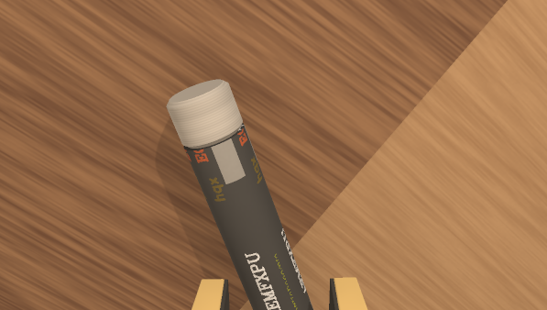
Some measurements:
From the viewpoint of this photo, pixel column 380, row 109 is 12 cm away.
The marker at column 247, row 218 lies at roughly 12 cm from the camera.
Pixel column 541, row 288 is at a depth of 14 cm.
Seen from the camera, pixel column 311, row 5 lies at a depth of 11 cm.
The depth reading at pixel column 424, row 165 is 13 cm.
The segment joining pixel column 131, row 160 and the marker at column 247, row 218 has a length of 3 cm.
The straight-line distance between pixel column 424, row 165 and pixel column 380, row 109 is 2 cm.
